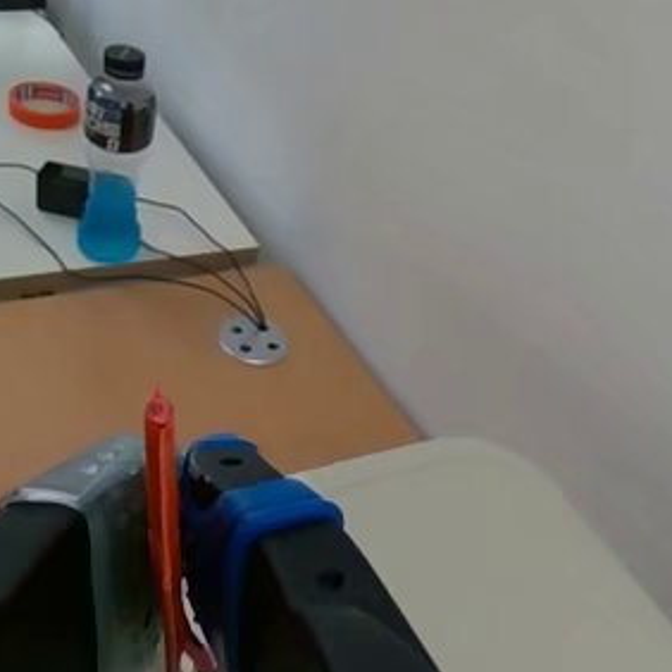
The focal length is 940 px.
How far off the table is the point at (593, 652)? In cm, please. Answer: About 0.0 cm
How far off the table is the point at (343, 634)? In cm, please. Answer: About 33.6 cm
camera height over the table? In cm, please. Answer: About 40.4 cm
